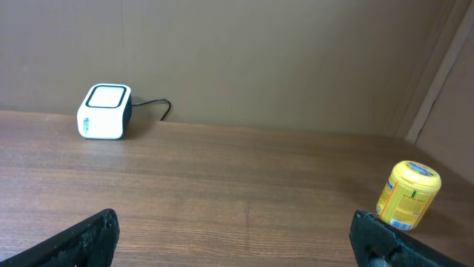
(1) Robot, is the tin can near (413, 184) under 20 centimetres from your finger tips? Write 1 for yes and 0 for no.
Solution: 0
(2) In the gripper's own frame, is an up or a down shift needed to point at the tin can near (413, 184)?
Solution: down
